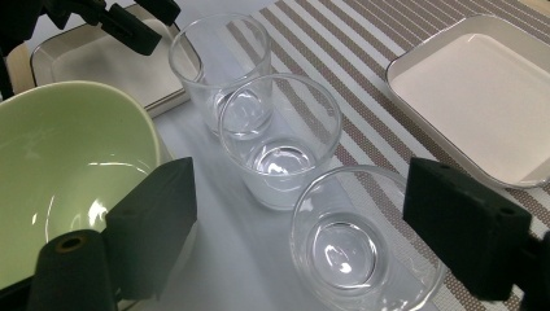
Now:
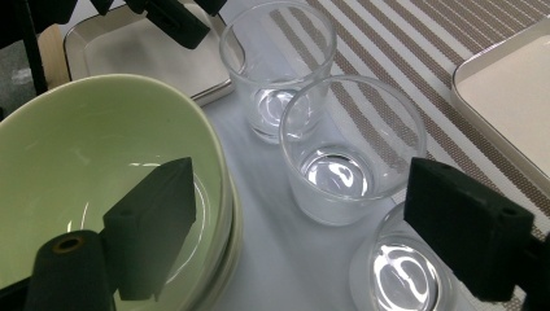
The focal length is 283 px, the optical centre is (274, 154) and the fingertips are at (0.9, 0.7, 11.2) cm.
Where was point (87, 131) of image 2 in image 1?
[47, 135]
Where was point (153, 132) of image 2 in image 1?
[109, 132]
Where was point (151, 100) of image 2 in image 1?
[102, 102]
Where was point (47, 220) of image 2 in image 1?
[13, 217]
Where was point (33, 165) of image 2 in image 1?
out of view
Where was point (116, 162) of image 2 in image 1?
[75, 163]
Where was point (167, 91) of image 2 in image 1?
[114, 92]
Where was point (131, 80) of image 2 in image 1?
[83, 86]
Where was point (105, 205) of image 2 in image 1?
[69, 202]
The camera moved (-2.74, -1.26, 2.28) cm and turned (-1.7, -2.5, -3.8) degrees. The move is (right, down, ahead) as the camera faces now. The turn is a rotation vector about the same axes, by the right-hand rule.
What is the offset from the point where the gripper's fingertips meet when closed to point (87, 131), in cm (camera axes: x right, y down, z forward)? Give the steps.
Match in image 1: (47, 135)
Lens distortion: small
Without the rotation = (47, 135) rotated by (1.7, 2.5, 3.8) degrees = (68, 113)
Parallax in x = 68 - 87 = -19 px
Pixels from centre = 68 - 274 = -206 px
Depth = (focal length * move right - pixels from centre * move ahead) / parallax = (283 * (-2.74) - (-206) * 2.28) / (-19) = (-775.42 - (-469.68)) / (-19) = -305.74 / (-19) = 16.1 cm
Right of the camera = (x - centre x) * depth / focal length = (87 - 274) * 16.1 / 283 = -10.6 cm
Down from the camera = (y - centre y) * depth / focal length = (131 - 154) * 16.1 / 283 = -1.3 cm
Offset = (right, down, depth) - fingertips = (-10.6, -1.3, 16.1) - (0.9, 0.7, 11.2) = (-11.5, -2.0, 4.9) cm
Between the fingers? no
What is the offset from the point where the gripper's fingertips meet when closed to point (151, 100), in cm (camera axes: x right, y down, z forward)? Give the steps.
Match in image 1: (102, 102)
Lens distortion: small
Without the rotation = (102, 102) rotated by (1.7, 2.5, 3.8) degrees = (121, 84)
Parallax in x = 121 - 151 = -30 px
Pixels from centre = 121 - 274 = -153 px
Depth = (focal length * move right - pixels from centre * move ahead) / parallax = (283 * (-2.74) - (-153) * 2.28) / (-30) = (-775.42 - (-348.84)) / (-30) = -426.58 / (-30) = 14.2 cm
Right of the camera = (x - centre x) * depth / focal length = (151 - 274) * 14.2 / 283 = -6.2 cm
Down from the camera = (y - centre y) * depth / focal length = (100 - 154) * 14.2 / 283 = -2.7 cm
Offset = (right, down, depth) - fingertips = (-6.2, -2.7, 14.2) - (0.9, 0.7, 11.2) = (-7.1, -3.4, 3.0) cm
Between the fingers? no
